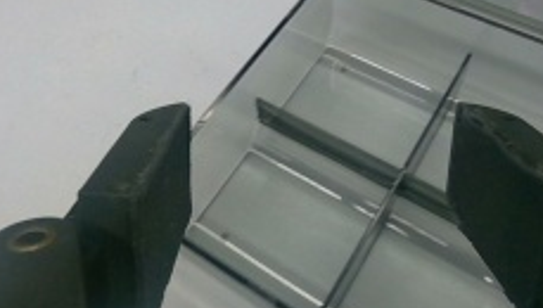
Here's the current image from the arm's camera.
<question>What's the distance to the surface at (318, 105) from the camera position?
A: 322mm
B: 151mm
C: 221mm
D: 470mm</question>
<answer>C</answer>
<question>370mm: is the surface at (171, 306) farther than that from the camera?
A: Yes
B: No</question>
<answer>B</answer>
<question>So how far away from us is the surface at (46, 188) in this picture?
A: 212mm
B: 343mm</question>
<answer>A</answer>
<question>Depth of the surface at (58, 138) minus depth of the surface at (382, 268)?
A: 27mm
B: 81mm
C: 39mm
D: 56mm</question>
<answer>C</answer>
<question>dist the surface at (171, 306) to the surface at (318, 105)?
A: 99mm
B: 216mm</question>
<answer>A</answer>
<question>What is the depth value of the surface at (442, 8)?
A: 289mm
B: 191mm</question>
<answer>B</answer>
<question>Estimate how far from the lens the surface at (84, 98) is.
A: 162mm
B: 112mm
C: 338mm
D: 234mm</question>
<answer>D</answer>
